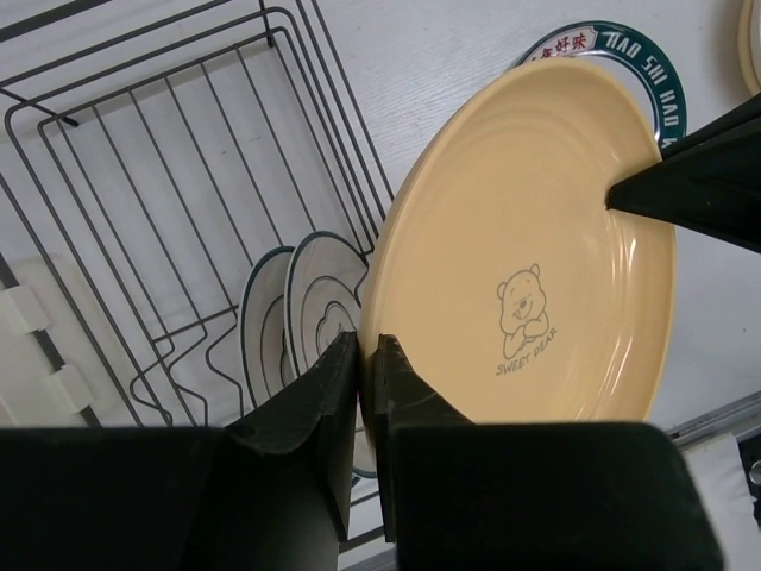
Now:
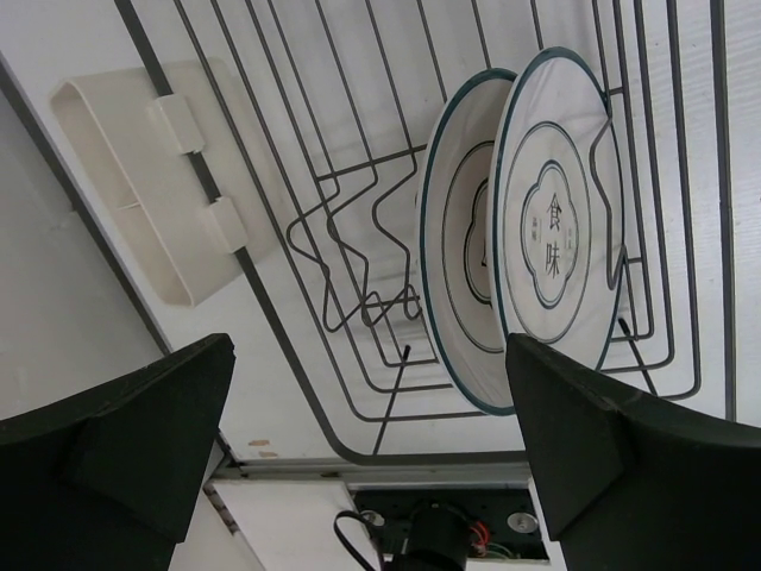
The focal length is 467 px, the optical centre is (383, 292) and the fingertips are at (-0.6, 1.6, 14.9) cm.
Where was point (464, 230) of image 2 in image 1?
[278, 358]
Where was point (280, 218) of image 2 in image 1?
[121, 378]
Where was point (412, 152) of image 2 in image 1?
[233, 309]
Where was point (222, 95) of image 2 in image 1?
[64, 284]
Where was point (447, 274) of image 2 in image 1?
[270, 392]
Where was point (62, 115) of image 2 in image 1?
out of view
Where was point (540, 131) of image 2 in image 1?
[321, 283]
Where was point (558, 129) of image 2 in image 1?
[335, 280]
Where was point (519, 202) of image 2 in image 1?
[312, 331]
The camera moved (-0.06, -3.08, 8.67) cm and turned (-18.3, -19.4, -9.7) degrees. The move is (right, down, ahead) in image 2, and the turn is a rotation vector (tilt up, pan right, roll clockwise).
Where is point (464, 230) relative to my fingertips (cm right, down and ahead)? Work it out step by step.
Match in image 1: (278, 358)
Lens distortion: small
Without the rotation = (278, 358) rotated by (18.3, 19.4, 9.7) degrees = (442, 202)
Shift in y = 202 − 230 = -28 px
Pixels from centre = 202 − 292 = -90 px
Depth = (focal length × move down − pixels from centre × move ahead) / shift = (467 × (-3.08) − (-90) × 8.67) / (-28) = (-1438.36 − (-780.3)) / (-28) = -658.06 / (-28) = 23.5 cm
Right of the camera = (x − centre x) × depth / focal length = (464 − 383) × 23.5 / 467 = 4.1 cm
Down from the camera = (y − centre y) × depth / focal length = (230 − 292) × 23.5 / 467 = -3.1 cm
From the fingertips = (right, down, depth) − fingertips = (4.1, -3.1, 23.5) − (-0.6, 1.6, 14.9) = (4.7, -4.7, 8.6) cm
Between the fingers? no
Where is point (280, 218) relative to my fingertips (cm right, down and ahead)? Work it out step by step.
Match in image 1: (121, 378)
Lens distortion: small, but the parallax is too slight for a reliable depth
Depth ≈ 31.1 cm
Right of the camera = (x − centre x) × depth / focal length = (280 − 383) × 31.1 / 467 = -6.9 cm
Down from the camera = (y − centre y) × depth / focal length = (218 − 292) × 31.1 / 467 = -4.9 cm
From the fingertips = (right, down, depth) − fingertips = (-6.9, -4.9, 31.1) − (-0.6, 1.6, 14.9) = (-6.3, -6.5, 16.2) cm
Between the fingers? no
